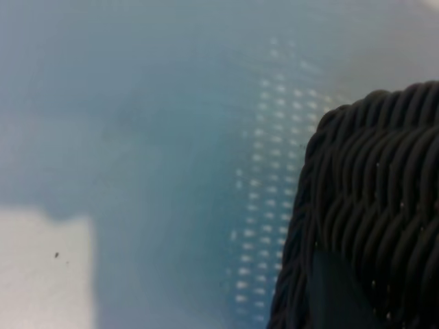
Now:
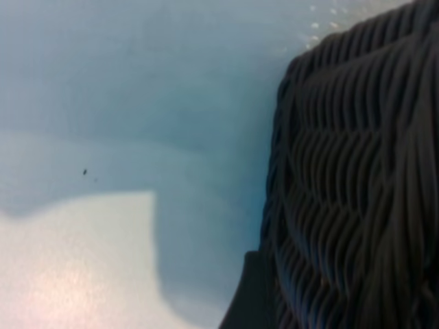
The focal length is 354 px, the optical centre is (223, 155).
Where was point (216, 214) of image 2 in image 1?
[192, 262]
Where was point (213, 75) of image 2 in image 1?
[186, 135]
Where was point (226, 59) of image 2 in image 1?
[196, 122]
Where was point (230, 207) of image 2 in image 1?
[206, 254]
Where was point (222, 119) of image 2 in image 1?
[195, 174]
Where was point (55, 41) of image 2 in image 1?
[47, 114]
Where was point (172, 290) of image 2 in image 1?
out of view
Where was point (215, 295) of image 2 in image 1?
out of view
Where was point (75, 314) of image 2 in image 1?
out of view
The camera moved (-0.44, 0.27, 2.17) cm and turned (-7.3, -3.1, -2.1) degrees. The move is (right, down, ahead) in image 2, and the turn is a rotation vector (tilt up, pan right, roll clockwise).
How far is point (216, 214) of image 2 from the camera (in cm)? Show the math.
Same point in image 1: (192, 262)
Lens distortion: small
With the camera's turn undone = (192, 262) rotated by (7.3, 3.1, 2.1) degrees = (209, 213)
Shift in x = 209 - 216 = -7 px, too small to triangulate
Depth by eye ≈ 18.9 cm
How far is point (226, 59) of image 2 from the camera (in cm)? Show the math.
Same point in image 1: (196, 122)
Lens distortion: small
With the camera's turn undone = (196, 122) rotated by (7.3, 3.1, 2.1) degrees = (217, 75)
Shift in y = 75 - 59 = 16 px
Pixels from centre = 75 - 155 = -80 px
Depth = (focal length * move down - pixels from centre * move ahead) / shift = (354 * 0.27 - (-80) * 2.17) / 16 = (95.58 - (-173.6)) / 16 = 269.18 / 16 = 16.8 cm
